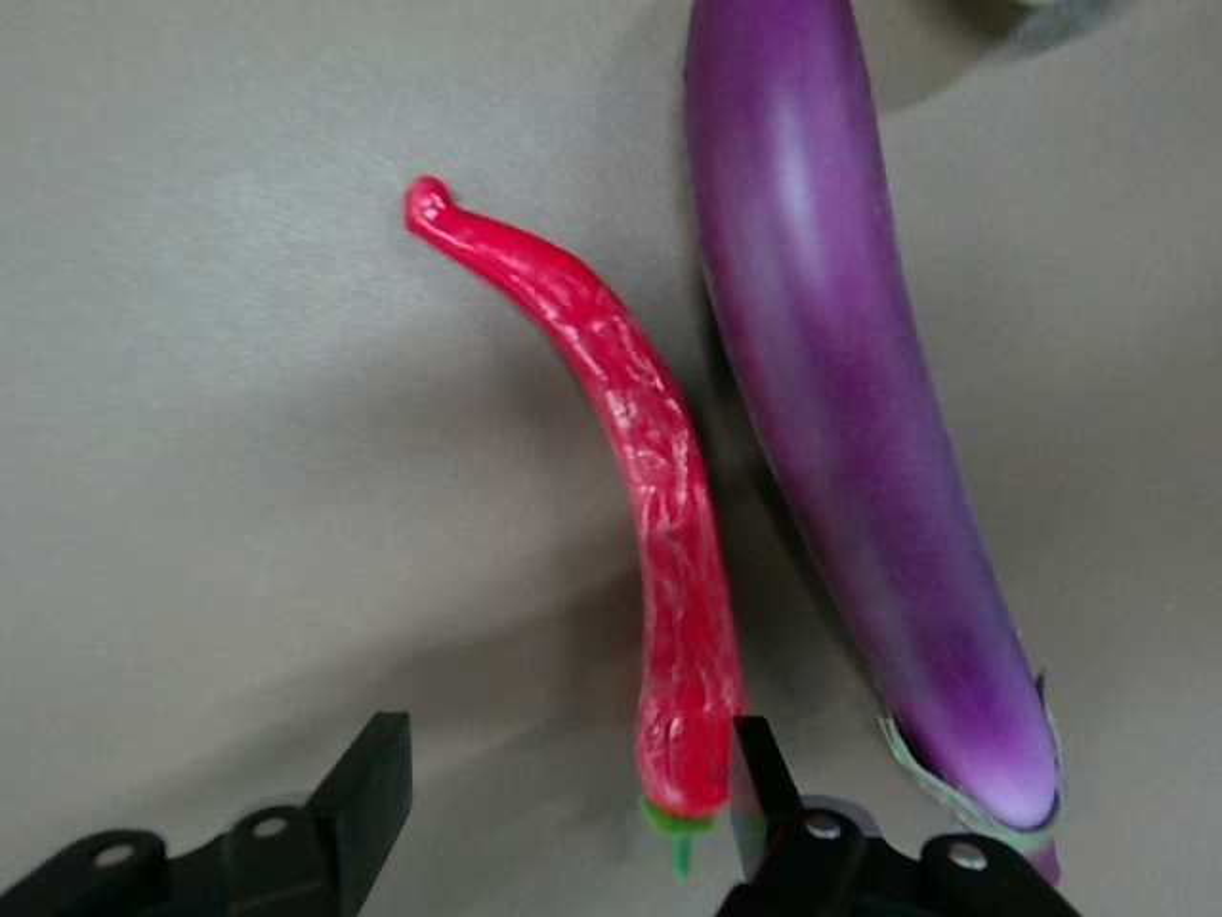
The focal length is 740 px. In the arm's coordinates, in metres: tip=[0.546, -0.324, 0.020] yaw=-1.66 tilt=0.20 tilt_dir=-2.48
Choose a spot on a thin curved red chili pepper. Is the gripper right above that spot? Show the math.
Thin curved red chili pepper: at (680, 541)
Going straight down, the gripper lands at: (562, 682)
Error right in the picture ≈ 0.027 m
Error up in the picture ≈ 0.044 m
Picture right, in the arm's axes = (cos(yaw), sin(yaw)) = (cos(-1.66), sin(-1.66)) = (-0.089, -0.996)
Picture up, in the arm's axes = (-sin(yaw), cos(yaw)) = (0.996, -0.089)
Move = error right · picture right + error up · picture up = 0.027 · (-0.089, -0.996) + 0.044 · (0.996, -0.089) = (0.041, -0.031) m
Goal = tip + move = (0.546, -0.324) + (0.041, -0.031) = (0.587, -0.355) m
Length of the move = √(0.041² + (-0.031)²) = 0.051 m
Lined up (within 0.02 m)? 0.051 ≥ 0.02, so no
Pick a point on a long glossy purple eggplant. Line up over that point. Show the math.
Long glossy purple eggplant: at (841, 402)
Going straight down, the gripper lands at: (562, 682)
Error right in the picture ≈ 0.060 m
Error up in the picture ≈ 0.076 m
Picture right, in the arm's axes = (cos(yaw), sin(yaw)) = (cos(-1.66), sin(-1.66)) = (-0.089, -0.996)
Picture up, in the arm's axes = (-sin(yaw), cos(yaw)) = (0.996, -0.089)
Move = error right · picture right + error up · picture up = 0.060 · (-0.089, -0.996) + 0.076 · (0.996, -0.089) = (0.070, -0.067) m
Goal = tip + move = (0.546, -0.324) + (0.070, -0.067) = (0.616, -0.391) m
Length of the move = √(0.070² + (-0.067)²) = 0.097 m
Lined up already (within 0.02 m)? 0.097 ≥ 0.02, so no
